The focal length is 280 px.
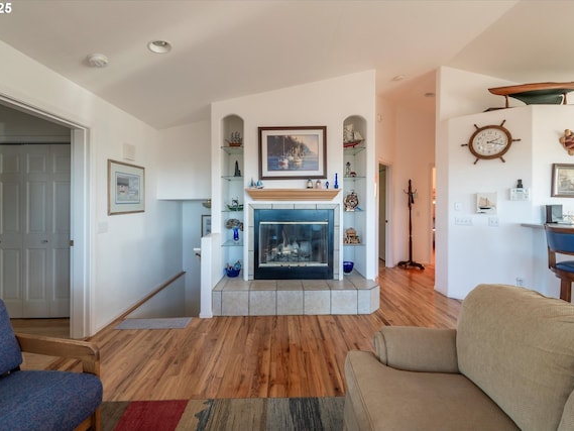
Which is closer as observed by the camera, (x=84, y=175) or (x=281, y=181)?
(x=84, y=175)

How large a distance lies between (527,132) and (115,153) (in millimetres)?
4830

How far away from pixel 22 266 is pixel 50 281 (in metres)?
0.35

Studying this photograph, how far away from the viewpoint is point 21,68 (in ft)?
6.58

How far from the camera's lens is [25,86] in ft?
6.70

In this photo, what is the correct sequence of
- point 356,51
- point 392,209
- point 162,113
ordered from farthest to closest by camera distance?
point 392,209 → point 162,113 → point 356,51

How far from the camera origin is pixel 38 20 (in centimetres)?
173

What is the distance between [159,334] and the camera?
8.94 feet

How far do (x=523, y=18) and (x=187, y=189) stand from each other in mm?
4426

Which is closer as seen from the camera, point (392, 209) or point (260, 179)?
point (260, 179)

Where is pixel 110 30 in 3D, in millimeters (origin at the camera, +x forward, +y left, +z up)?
(1923, 1218, 1275)

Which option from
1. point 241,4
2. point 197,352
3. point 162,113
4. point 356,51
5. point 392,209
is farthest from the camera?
point 392,209

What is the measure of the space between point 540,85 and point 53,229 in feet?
19.2

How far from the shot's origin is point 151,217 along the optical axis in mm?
3935

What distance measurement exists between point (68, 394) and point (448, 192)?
4.19 meters

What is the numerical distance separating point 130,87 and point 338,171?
245 cm

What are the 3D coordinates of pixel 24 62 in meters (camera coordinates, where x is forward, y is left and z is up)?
(2.03, 1.90, 1.11)

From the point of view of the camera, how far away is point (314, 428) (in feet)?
5.09

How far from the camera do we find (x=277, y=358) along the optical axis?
2276 mm

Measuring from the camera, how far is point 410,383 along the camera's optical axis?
47.7 inches

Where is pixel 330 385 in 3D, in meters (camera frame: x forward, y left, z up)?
(1.93, -0.30, -1.18)

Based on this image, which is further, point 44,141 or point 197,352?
point 44,141

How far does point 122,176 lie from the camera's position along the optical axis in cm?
324
